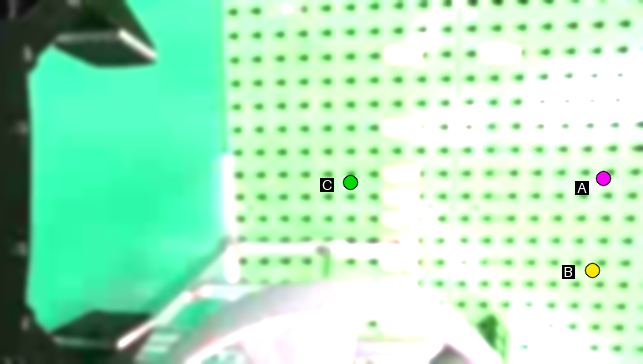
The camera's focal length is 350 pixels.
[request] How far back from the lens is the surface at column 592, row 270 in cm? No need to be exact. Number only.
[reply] 76
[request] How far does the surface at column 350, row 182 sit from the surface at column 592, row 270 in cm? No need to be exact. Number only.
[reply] 57
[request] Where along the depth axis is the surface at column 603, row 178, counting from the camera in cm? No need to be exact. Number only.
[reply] 74
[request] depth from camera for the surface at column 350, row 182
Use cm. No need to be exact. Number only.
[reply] 76
